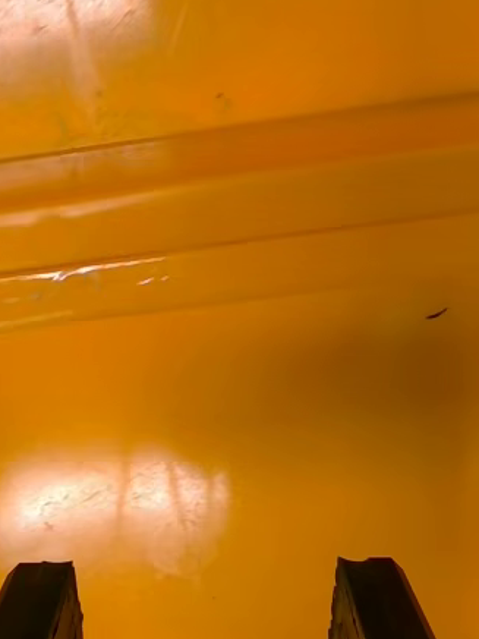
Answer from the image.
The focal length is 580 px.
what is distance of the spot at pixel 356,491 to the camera 25.0 centimeters.
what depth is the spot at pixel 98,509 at 24.6 centimeters.
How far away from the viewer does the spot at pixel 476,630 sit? 28.7 centimeters.
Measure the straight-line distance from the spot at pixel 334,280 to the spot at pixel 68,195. 6.7 centimeters.
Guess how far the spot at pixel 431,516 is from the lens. 25.8 centimeters.
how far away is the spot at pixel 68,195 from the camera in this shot 13.7 centimeters.
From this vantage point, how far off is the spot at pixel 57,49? 17.3 centimeters.
